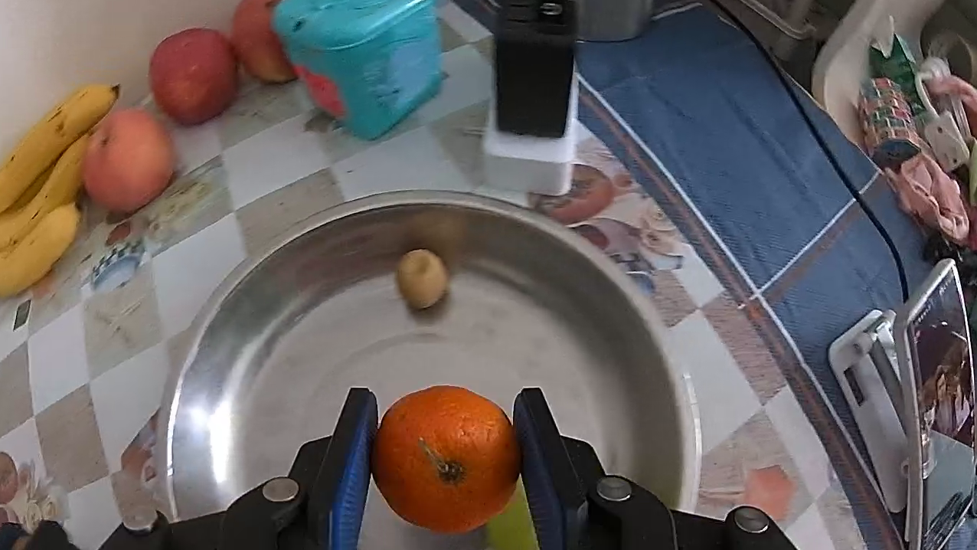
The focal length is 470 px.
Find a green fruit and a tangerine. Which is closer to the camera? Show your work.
Green fruit: pixel (512, 534), depth ≈ 15.7 cm
Tangerine: pixel (444, 462), depth ≈ 9.4 cm
Comparison: 9.4 < 15.7
Closer: tangerine
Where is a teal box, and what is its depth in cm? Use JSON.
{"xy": [359, 33], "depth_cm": 21.5}
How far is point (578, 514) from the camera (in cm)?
6.8
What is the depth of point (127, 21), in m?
0.288
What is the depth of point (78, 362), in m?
0.238
